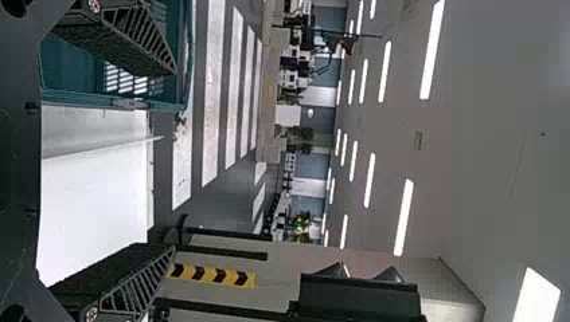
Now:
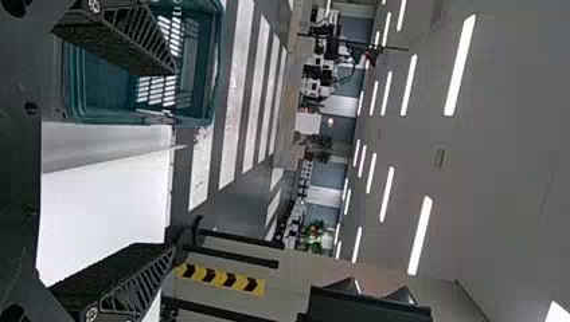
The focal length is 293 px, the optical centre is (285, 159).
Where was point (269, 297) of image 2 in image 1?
[260, 288]
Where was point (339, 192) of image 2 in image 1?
[323, 182]
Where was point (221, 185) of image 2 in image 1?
[204, 182]
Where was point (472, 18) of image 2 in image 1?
[441, 3]
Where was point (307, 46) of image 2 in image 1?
[282, 37]
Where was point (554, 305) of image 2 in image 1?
[529, 271]
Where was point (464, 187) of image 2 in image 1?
[442, 167]
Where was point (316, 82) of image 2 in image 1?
[294, 74]
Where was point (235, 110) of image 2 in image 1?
[214, 105]
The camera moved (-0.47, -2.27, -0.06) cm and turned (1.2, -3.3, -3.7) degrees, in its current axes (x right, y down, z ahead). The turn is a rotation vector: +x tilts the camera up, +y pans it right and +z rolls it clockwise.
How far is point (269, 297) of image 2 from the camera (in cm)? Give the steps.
Match in image 1: (260, 288)
Lens distortion: small
With the camera's turn undone = (260, 288) rotated by (-1.2, 3.3, 3.7) degrees = (268, 293)
Parallax in y = 293 - 297 = -4 px, too small to triangulate
Depth ~ 247.0 cm
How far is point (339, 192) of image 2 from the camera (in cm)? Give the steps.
Match in image 1: (323, 182)
Lens distortion: small
With the camera's turn undone = (323, 182) rotated by (-1.2, 3.3, 3.7) degrees = (339, 191)
Parallax in y = 191 - 192 = -1 px, too small to triangulate
Depth ~ 1296.8 cm
